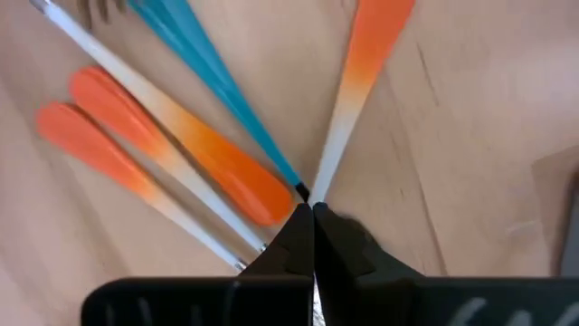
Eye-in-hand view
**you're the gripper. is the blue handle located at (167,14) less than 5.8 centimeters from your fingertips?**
no

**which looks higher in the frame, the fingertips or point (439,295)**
the fingertips

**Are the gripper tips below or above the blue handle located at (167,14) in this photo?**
below

